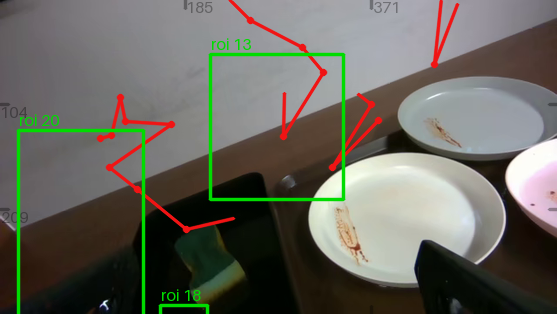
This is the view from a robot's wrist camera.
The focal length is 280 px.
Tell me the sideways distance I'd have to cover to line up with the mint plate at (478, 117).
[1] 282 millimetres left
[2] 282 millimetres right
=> 2
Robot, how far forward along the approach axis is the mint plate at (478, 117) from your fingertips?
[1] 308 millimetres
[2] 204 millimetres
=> 1
